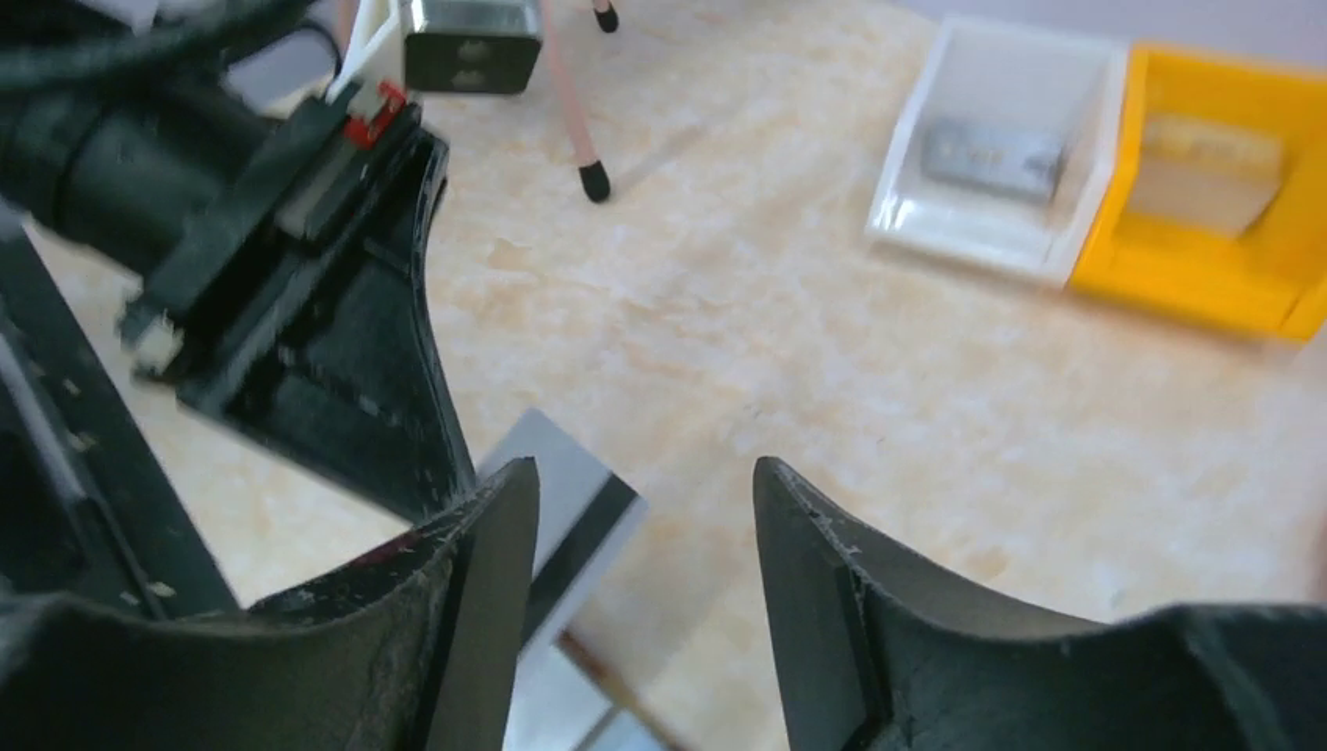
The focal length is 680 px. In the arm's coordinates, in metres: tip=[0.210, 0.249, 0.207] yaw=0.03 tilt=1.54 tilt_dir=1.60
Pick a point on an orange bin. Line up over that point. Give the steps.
Orange bin: pixel (1237, 280)
Going straight down, the gripper lands at: (669, 698)
Offset right in the image ≈ 0.310 m
Offset up in the image ≈ 0.189 m
Image right, in the arm's axes = (cos(yaw), sin(yaw)) = (cos(0.03), sin(0.03)) = (1.000, 0.030)
Image up, in the arm's axes = (-sin(yaw), cos(yaw)) = (-0.030, 1.000)
Move = offset right × image right + offset up × image up = 0.310 × (1.000, 0.030) + 0.189 × (-0.030, 1.000) = (0.304, 0.198) m
Goal = tip + move = (0.210, 0.249) + (0.304, 0.198) = (0.514, 0.447) m
Distance to move = √(0.304² + 0.198²) = 0.363 m
Lined up before moving (within 0.02 m)? 0.363 ≥ 0.02, so no
